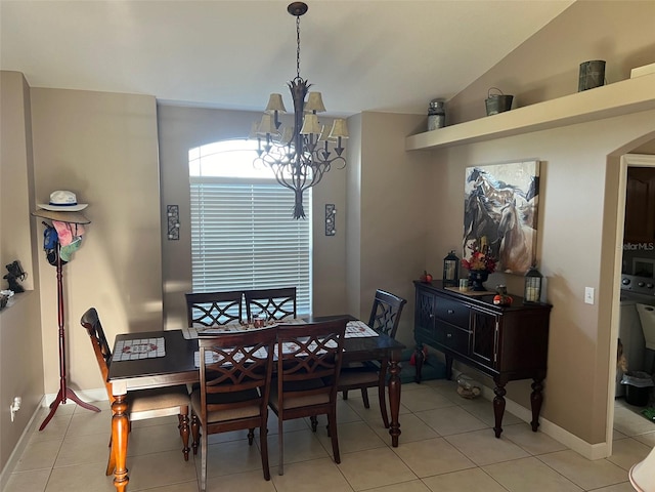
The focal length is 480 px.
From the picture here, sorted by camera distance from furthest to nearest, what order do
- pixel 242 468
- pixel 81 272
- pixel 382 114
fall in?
pixel 382 114 → pixel 81 272 → pixel 242 468

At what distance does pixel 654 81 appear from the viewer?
8.13 ft

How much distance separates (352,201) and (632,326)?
2.88 meters

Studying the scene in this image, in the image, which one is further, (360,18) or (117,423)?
(360,18)

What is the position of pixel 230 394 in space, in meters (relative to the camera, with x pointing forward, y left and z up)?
(3.08, 0.62, -0.95)

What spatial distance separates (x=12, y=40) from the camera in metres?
3.27

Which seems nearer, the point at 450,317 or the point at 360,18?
the point at 360,18

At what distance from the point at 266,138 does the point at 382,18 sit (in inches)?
48.9

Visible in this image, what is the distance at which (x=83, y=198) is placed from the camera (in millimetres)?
3994

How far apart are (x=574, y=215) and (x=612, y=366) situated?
1059mm

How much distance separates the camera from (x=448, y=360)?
15.4ft

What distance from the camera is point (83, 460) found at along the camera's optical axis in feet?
10.7

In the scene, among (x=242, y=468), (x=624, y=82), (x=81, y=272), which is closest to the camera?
(x=624, y=82)

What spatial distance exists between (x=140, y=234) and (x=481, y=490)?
3.27 metres

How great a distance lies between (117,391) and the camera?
275 centimetres

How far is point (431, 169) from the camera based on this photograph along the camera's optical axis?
499 cm

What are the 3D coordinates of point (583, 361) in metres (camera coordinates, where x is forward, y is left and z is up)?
(3.30, -1.77, -0.80)

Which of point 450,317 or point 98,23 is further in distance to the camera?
point 450,317

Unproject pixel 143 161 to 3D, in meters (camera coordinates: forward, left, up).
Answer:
(4.12, 1.59, 0.73)

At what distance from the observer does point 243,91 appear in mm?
4168

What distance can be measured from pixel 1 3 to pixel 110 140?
1.27 meters

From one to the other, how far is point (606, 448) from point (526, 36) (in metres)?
3.06

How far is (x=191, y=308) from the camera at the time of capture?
12.9ft
